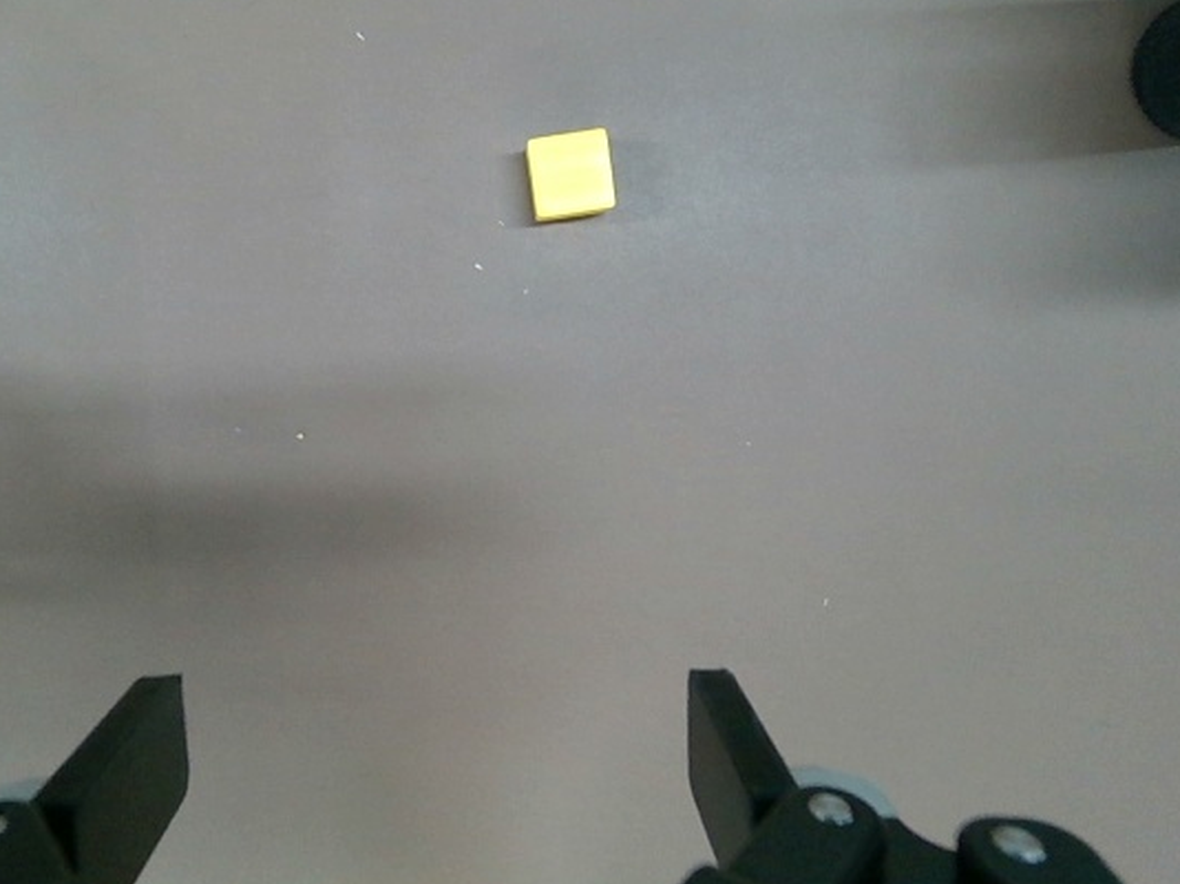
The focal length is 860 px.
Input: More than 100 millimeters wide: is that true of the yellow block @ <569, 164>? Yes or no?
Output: no
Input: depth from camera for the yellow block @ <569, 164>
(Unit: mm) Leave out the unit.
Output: 535
